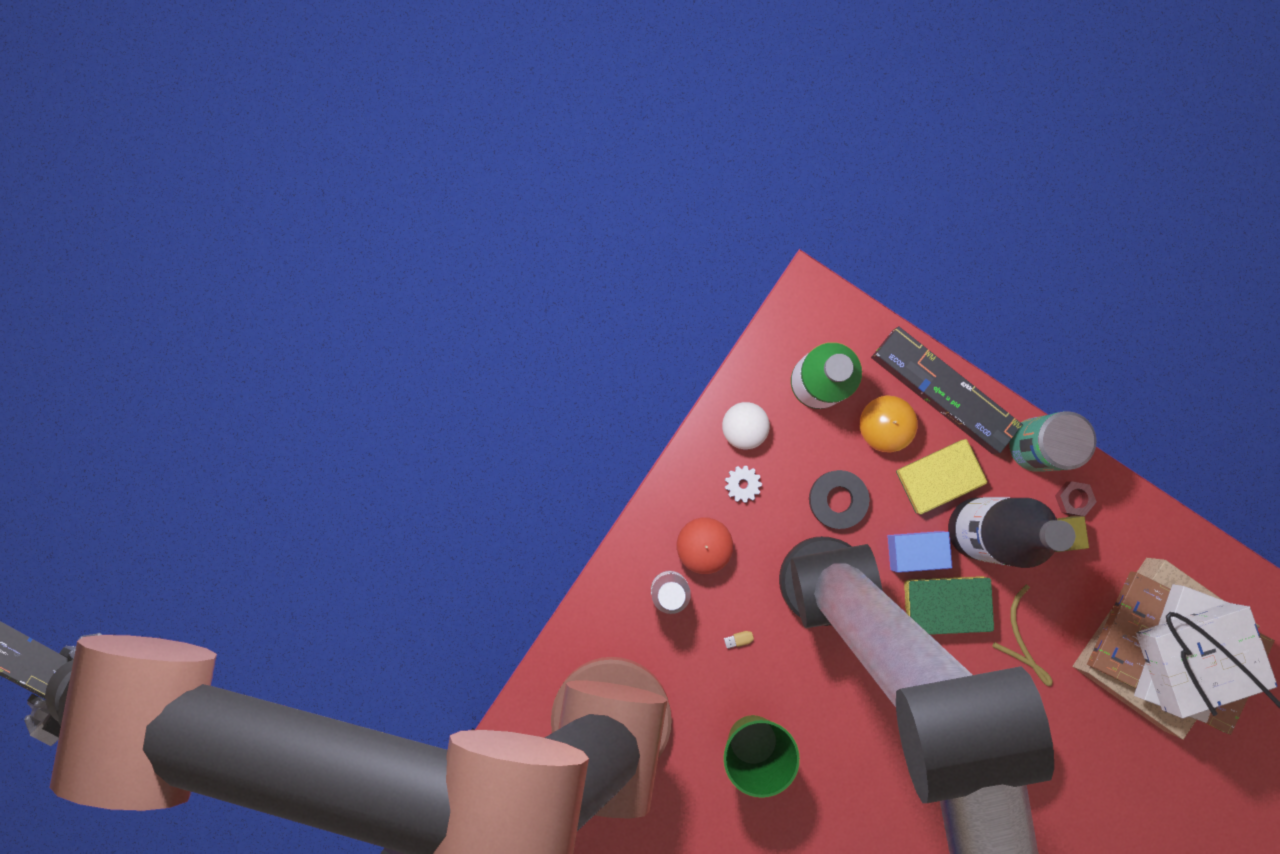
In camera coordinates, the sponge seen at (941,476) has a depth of 1.53 metres.
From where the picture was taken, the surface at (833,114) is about 2.25 metres away.
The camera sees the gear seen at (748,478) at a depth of 1.54 metres.
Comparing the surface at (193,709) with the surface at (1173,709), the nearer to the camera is the surface at (193,709).
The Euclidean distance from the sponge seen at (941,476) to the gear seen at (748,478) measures 0.23 metres.
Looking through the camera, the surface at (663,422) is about 2.22 metres away.
